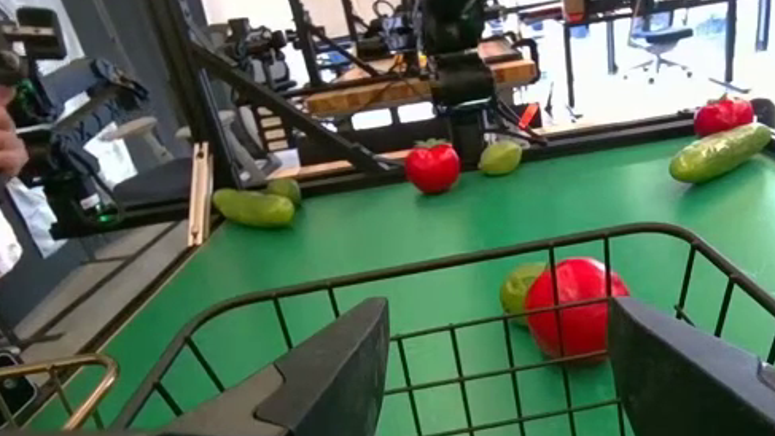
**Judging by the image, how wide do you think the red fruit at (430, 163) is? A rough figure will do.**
7 cm

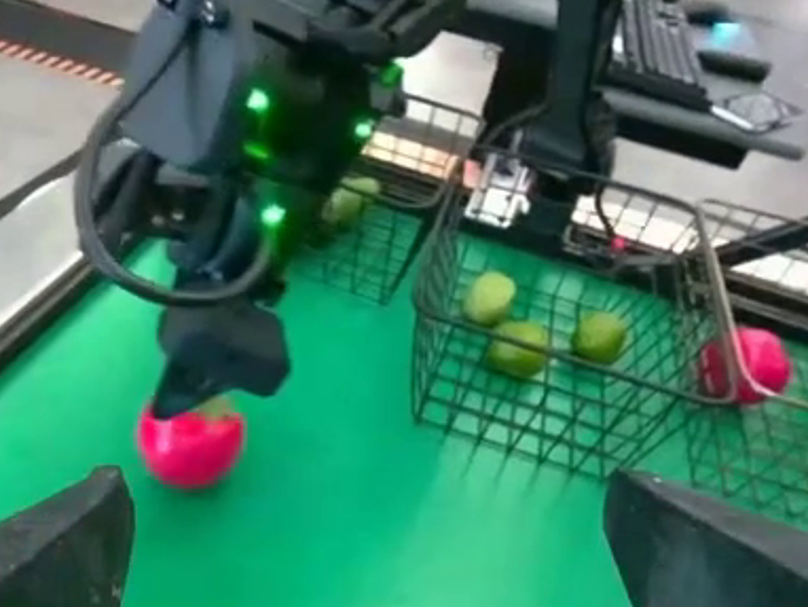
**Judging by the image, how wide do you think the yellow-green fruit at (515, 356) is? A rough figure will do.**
4 cm

